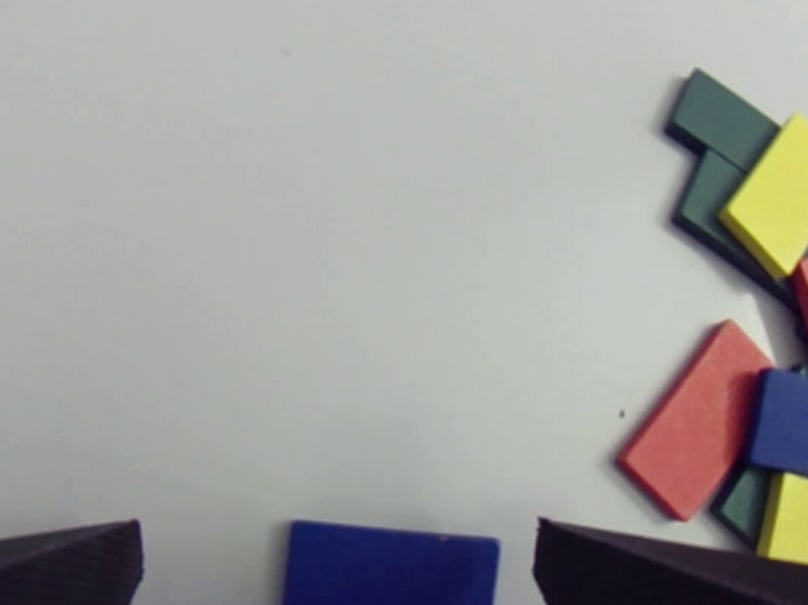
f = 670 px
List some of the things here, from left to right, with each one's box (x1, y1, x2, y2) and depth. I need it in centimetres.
1. red block: [617, 321, 772, 519]; 12.8 cm
2. dark green block: [666, 70, 778, 172]; 13.8 cm
3. dark green block: [672, 151, 795, 306]; 13.5 cm
4. dark green block: [710, 464, 774, 550]; 12.5 cm

